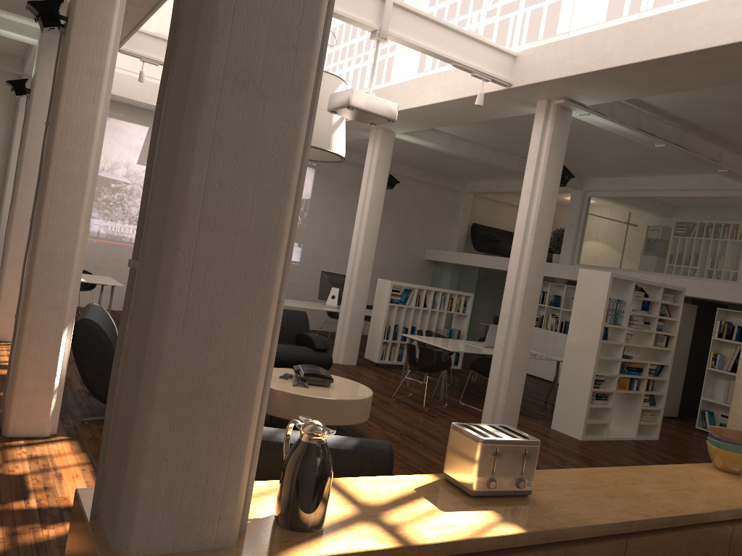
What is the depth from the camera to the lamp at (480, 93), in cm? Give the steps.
Edge pixels: (484, 81), (477, 105)
Actual size across the view ≈ 35.6 cm
Apparent size = √((484 - 477)² + (105 - 81)²) = 25 px
Focal length ≈ 640 px
Distance from the camera = focal length · actual size / apparent size = 640 · 35.6 / 25 = 911.4 cm
